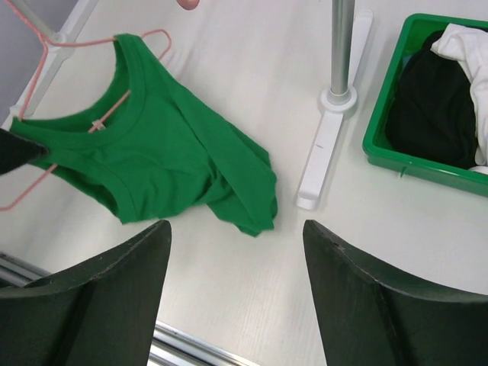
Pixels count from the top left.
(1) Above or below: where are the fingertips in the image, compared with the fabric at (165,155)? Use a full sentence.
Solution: The fingertips appear below the fabric at (165,155) in the image.
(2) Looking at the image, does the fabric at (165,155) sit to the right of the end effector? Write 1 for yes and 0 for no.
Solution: 0
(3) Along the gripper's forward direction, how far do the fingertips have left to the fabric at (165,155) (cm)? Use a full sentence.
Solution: Looking down the gripper's axis, the fingertips are behind the fabric at (165,155) by 24.6 centimeters.
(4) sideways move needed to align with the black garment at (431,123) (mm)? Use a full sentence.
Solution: The left-right offset of the black garment at (431,123) with respect to the end effector is 234 millimeters right.
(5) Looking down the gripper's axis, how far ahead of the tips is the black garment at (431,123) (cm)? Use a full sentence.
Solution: The remaining forward travel before the fingers are even with the black garment at (431,123) is 21.0 centimeters.
